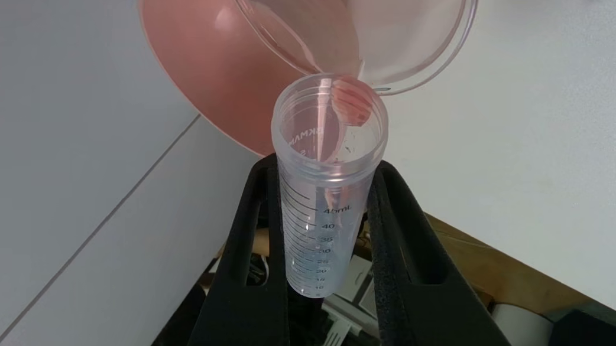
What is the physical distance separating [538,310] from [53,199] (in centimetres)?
236.7

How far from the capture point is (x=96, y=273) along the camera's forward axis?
0.415m

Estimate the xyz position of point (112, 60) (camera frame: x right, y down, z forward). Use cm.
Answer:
(-16.3, -9.4, 31.1)

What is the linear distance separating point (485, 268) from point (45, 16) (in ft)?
7.151

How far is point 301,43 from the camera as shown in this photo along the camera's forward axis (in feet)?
0.562

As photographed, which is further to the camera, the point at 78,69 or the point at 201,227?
the point at 201,227

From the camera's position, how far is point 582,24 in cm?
18.2

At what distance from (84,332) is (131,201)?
18.2cm

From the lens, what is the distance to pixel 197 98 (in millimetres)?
294

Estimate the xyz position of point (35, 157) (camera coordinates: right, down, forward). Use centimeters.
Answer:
(-21.3, -1.2, 28.7)

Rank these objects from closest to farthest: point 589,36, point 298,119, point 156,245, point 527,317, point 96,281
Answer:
point 298,119, point 589,36, point 96,281, point 156,245, point 527,317

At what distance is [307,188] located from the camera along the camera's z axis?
10.9 cm

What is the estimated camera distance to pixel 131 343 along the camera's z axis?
22.52 inches

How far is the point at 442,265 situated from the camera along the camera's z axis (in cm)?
8.3

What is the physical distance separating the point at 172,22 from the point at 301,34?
0.126m

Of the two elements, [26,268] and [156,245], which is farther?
[156,245]

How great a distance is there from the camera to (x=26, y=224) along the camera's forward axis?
306mm

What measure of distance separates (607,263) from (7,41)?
45.6cm

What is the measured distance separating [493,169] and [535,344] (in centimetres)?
208.8

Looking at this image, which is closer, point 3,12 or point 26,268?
point 3,12

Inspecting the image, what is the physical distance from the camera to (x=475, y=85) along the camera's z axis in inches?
9.46

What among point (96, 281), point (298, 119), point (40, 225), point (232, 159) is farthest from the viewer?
point (232, 159)

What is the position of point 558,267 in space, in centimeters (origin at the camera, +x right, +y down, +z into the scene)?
(22.1, 8.3, 34.2)
